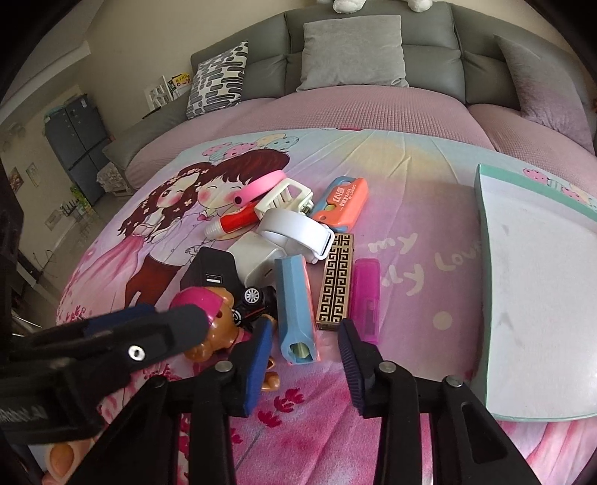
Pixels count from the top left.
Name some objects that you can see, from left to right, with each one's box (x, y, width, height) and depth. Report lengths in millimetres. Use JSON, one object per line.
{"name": "red tube", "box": [205, 201, 54, 39], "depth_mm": 229}
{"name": "pink wristband", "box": [233, 170, 54, 37], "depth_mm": 219}
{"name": "black toy car", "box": [233, 286, 45, 46], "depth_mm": 142}
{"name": "white wristband", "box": [257, 208, 78, 56], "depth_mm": 158}
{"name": "gold patterned rectangular box", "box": [316, 234, 38, 97], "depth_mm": 148}
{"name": "magenta plastic case", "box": [348, 258, 32, 87], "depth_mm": 148}

